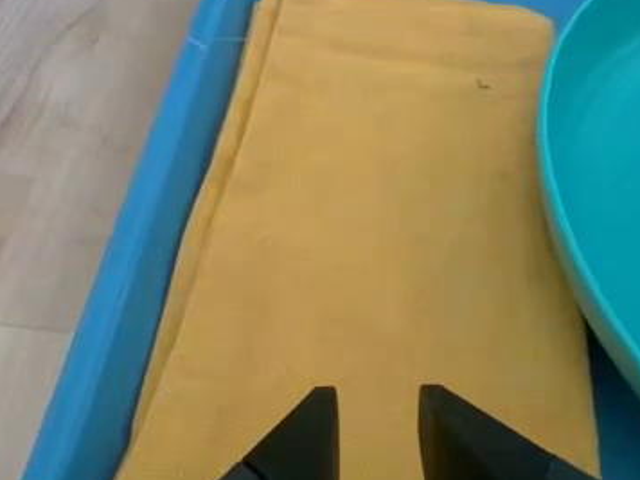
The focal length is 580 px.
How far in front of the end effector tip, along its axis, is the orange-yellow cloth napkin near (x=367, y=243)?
7.1 centimeters
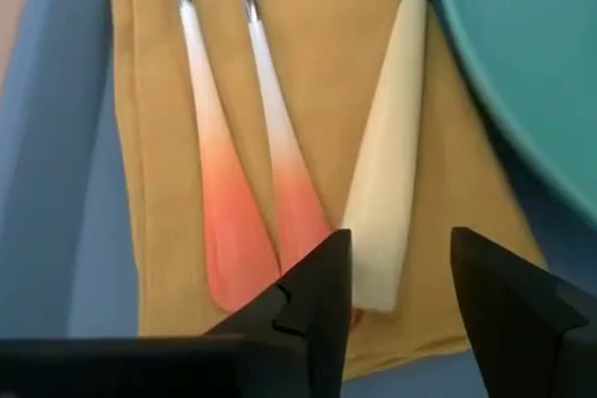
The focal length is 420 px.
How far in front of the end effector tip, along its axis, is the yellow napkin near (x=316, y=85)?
5.3 centimeters
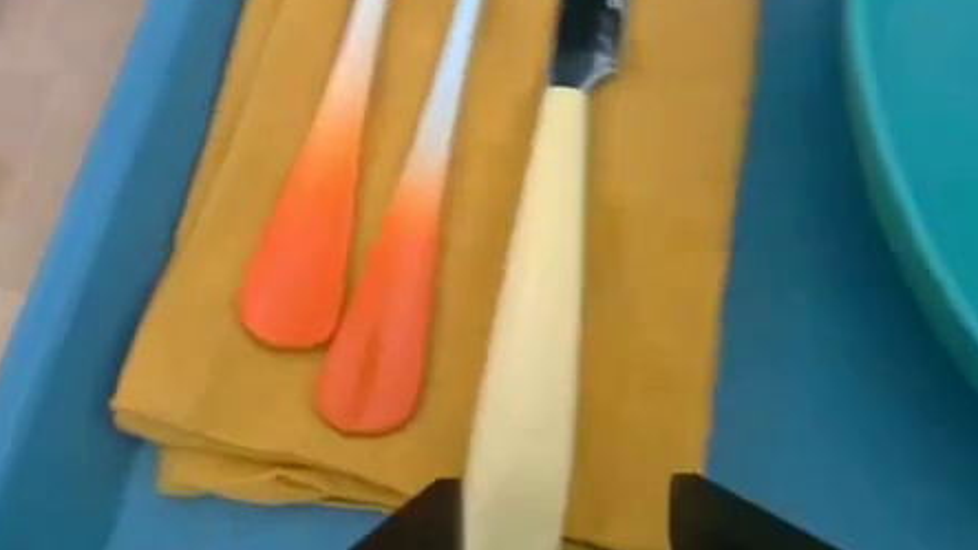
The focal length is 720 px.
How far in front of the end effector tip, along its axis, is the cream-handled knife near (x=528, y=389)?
3.4 centimeters
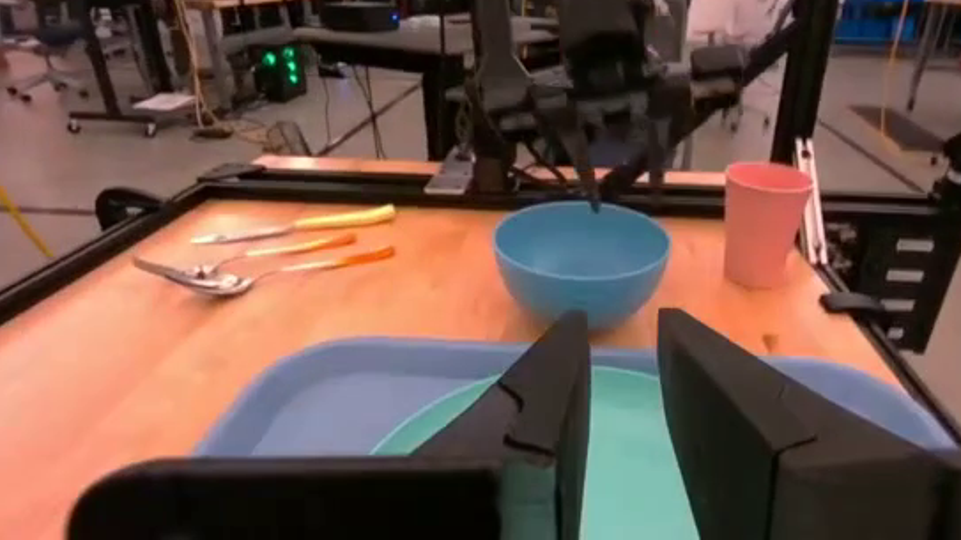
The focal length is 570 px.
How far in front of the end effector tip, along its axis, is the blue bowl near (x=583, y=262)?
39.2 centimeters
